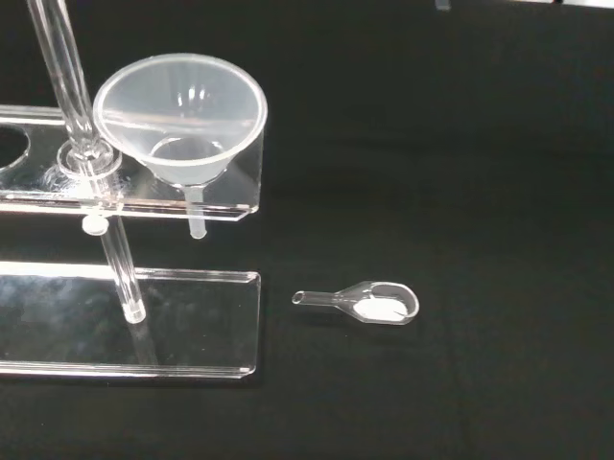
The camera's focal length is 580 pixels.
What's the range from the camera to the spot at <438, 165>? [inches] 24.7 inches
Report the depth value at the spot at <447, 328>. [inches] 19.6 inches
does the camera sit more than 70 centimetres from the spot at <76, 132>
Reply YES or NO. NO
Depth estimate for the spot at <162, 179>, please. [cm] 32.5 centimetres
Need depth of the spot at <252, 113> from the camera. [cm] 32.2 centimetres
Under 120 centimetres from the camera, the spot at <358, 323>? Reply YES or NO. YES
